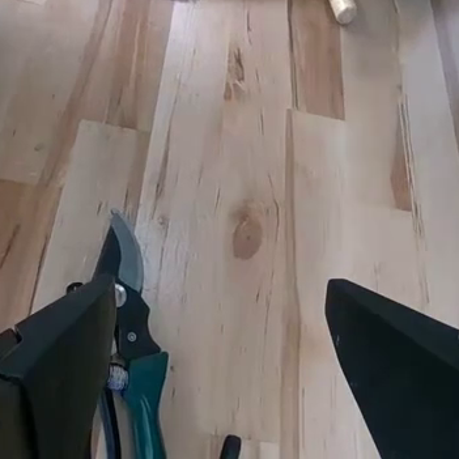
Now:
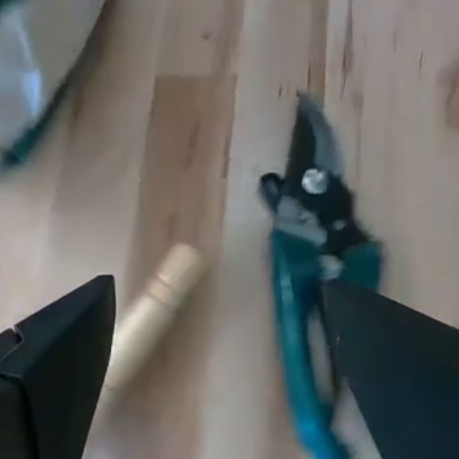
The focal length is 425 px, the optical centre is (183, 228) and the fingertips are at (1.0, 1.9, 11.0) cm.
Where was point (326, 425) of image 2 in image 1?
out of view
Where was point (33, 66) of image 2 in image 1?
out of view
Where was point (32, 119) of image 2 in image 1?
out of view
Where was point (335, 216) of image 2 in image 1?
[129, 329]
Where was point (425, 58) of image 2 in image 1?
[221, 193]
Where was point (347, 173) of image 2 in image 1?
[146, 289]
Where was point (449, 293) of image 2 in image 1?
[218, 406]
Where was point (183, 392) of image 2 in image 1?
out of view
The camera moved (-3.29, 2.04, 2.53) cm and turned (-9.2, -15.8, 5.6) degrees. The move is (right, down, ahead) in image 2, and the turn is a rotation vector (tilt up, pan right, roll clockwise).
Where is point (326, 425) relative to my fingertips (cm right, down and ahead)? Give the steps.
Match in image 1: out of view, so can't triangulate
Depth by eye: about 16.1 cm
Right of the camera = (x - centre x) * depth / focal length = (326 - 183) * 16.1 / 425 = 5.4 cm
Down from the camera = (y - centre y) * depth / focal length = (425 - 228) * 16.1 / 425 = 7.5 cm
Offset = (right, down, depth) - fingertips = (5.4, 7.5, 16.1) - (1.0, 1.9, 11.0) = (4.4, 5.6, 5.1) cm
Is that point where the fingertips would close? no
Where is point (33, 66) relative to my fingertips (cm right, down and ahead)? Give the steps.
Match in image 1: out of view, so can't triangulate
Depth by eye: about 18.2 cm
Right of the camera = (x - centre x) * depth / focal length = (33 - 183) * 18.2 / 425 = -6.4 cm
Down from the camera = (y - centre y) * depth / focal length = (66 - 228) * 18.2 / 425 = -6.9 cm
Offset = (right, down, depth) - fingertips = (-6.4, -6.9, 18.2) - (1.0, 1.9, 11.0) = (-7.4, -8.8, 7.2) cm
Is that point where the fingertips would close? no
